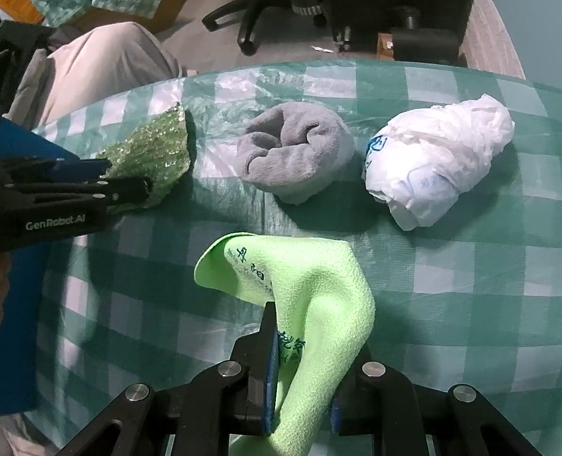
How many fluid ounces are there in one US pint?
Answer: There are 16 US fluid ounces in one US pint.
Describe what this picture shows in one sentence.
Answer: A gripper holds a light green cloth above a checked tablecloth, with a crumpled grey cloth, a bunched-up white item and another gripper holding a greenish piece of material nearby.
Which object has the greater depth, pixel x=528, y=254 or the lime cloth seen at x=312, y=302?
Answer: Pixel x=528, y=254.
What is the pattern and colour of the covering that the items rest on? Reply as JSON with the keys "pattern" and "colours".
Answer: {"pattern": "checked", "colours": ["green", "white"]}
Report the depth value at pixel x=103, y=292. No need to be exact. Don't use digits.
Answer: Eight inches.
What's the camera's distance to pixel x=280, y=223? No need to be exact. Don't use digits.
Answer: Seven inches.
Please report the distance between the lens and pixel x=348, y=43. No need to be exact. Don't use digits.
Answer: Thirty-nine inches.
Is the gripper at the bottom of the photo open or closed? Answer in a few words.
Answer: Closed on a light green cloth
